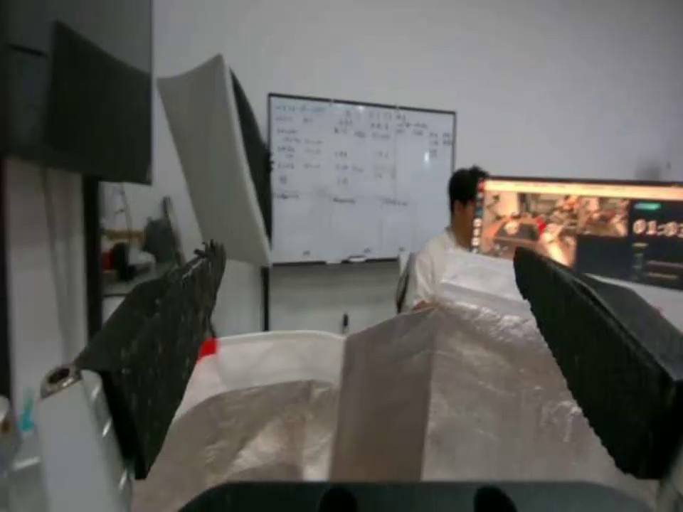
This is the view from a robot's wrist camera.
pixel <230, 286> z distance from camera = 272.5 centimetres
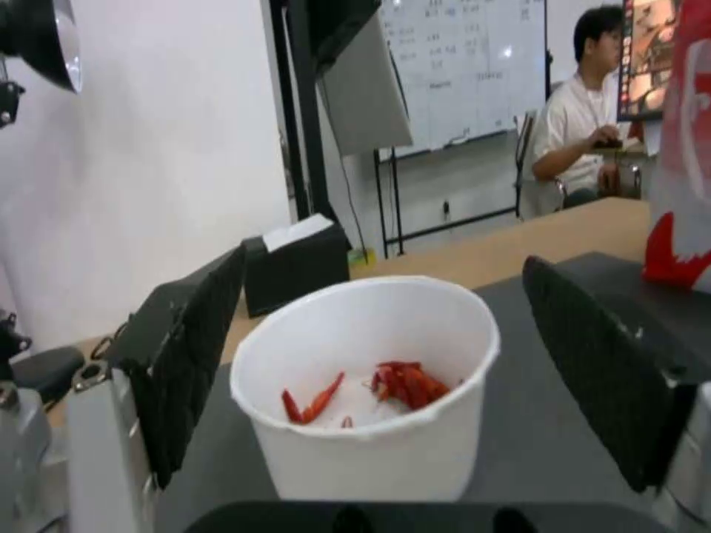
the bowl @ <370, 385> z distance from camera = 40.2 centimetres
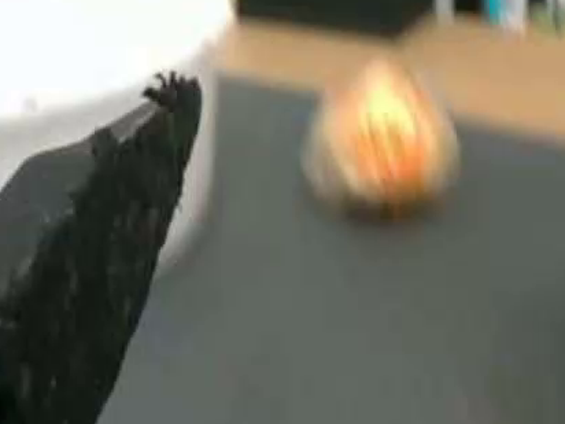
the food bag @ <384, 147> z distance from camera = 37.6 centimetres
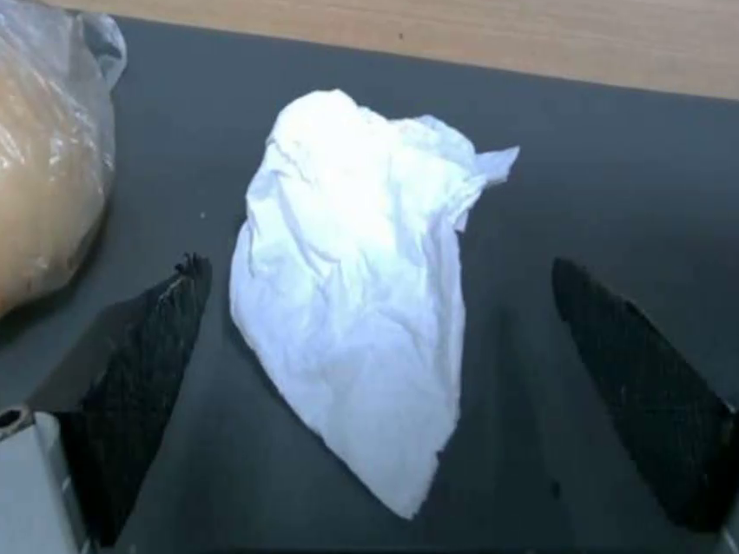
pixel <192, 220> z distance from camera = 14.6 centimetres
